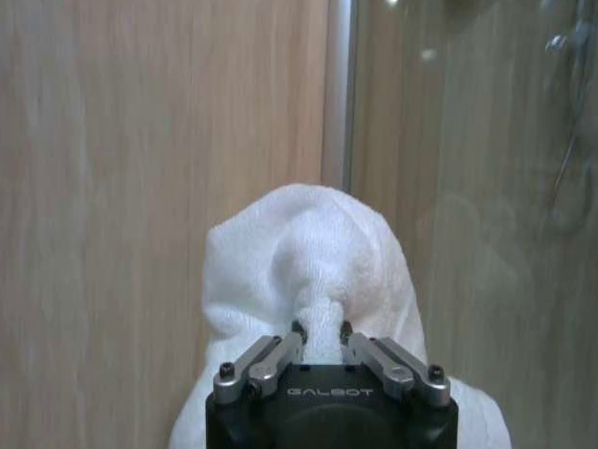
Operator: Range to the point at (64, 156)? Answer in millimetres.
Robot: Approx. 244 millimetres.
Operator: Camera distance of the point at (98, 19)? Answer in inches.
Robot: Approx. 10.0 inches.
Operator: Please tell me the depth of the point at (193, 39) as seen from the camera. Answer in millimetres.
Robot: Approx. 319 millimetres.
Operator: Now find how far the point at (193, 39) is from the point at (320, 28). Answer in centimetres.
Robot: Approx. 23.1 centimetres.
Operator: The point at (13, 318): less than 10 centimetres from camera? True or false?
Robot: False.
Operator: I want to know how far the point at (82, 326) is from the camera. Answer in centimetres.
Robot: Approx. 26.3 centimetres.
